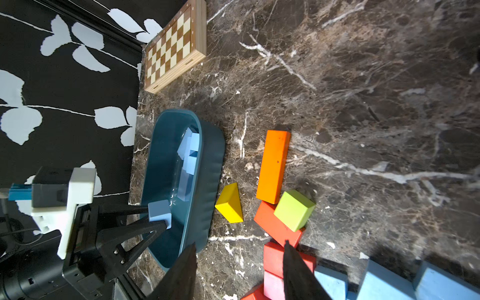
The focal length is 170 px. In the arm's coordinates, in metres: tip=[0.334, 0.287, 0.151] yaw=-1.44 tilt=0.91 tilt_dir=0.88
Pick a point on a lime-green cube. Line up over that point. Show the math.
Lime-green cube: at (294, 209)
Spot straight below the gripper: (311, 217)
Gap right in the image ≈ -0.012 m
Gap up in the image ≈ 0.008 m
Image right, in the arm's axes = (cos(yaw), sin(yaw)) = (cos(-1.44), sin(-1.44)) = (0.130, -0.991)
Image up, in the arm's axes = (-sin(yaw), cos(yaw)) = (0.991, 0.130)
Move = gap right · image right + gap up · image up = -0.012 · (0.130, -0.991) + 0.008 · (0.991, 0.130) = (0.006, 0.013) m
Goal = tip + move = (0.334, 0.287) + (0.006, 0.013) = (0.340, 0.300) m
Distance to move = √(0.006² + 0.013²) = 0.014 m
Lined up before moving (within 0.02 m)? 0.014 < 0.02, so yes
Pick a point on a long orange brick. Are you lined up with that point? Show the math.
Long orange brick: at (277, 140)
Spot straight below the gripper: (311, 217)
Gap right in the image ≈ -0.036 m
Gap up in the image ≈ 0.085 m
Image right, in the arm's axes = (cos(yaw), sin(yaw)) = (cos(-1.44), sin(-1.44)) = (0.130, -0.991)
Image up, in the arm's axes = (-sin(yaw), cos(yaw)) = (0.991, 0.130)
Move = gap right · image right + gap up · image up = -0.036 · (0.130, -0.991) + 0.085 · (0.991, 0.130) = (0.080, 0.047) m
Goal = tip + move = (0.334, 0.287) + (0.080, 0.047) = (0.414, 0.334) m
Distance to move = √(0.080² + 0.047²) = 0.093 m
Lined up (within 0.02 m)? 0.093 ≥ 0.02, so no
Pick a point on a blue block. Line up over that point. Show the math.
Blue block: at (435, 284)
Spot straight below the gripper: (311, 217)
Gap right in the image ≈ 0.088 m
Gap up in the image ≈ -0.036 m
Image right, in the arm's axes = (cos(yaw), sin(yaw)) = (cos(-1.44), sin(-1.44)) = (0.130, -0.991)
Image up, in the arm's axes = (-sin(yaw), cos(yaw)) = (0.991, 0.130)
Move = gap right · image right + gap up · image up = 0.088 · (0.130, -0.991) + (-0.036) · (0.991, 0.130) = (-0.024, -0.092) m
Goal = tip + move = (0.334, 0.287) + (-0.024, -0.092) = (0.310, 0.195) m
Distance to move = √((-0.024)² + (-0.092)²) = 0.095 m
Lined up before moving (within 0.02 m)? 0.095 ≥ 0.02, so no
